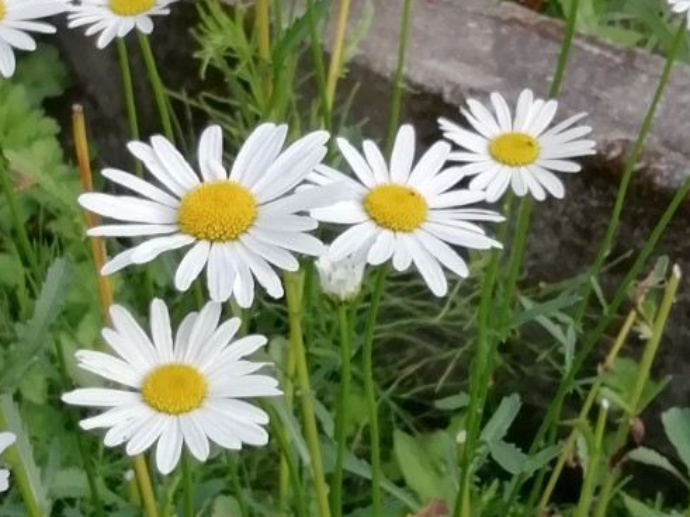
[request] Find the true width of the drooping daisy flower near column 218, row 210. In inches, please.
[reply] 2.5 inches.
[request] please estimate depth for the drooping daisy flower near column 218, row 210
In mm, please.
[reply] 633 millimeters.
